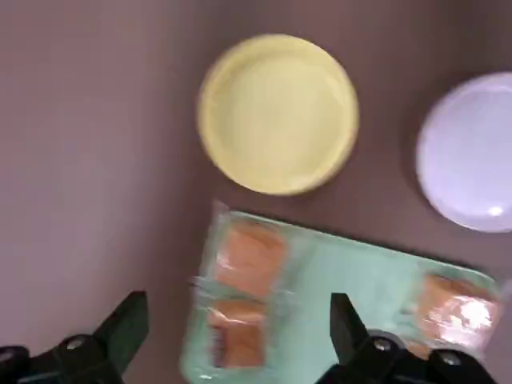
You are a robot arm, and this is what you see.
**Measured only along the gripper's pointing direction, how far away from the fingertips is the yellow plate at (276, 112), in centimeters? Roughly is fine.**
25 cm

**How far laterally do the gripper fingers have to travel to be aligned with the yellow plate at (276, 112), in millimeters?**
Right by 28 mm

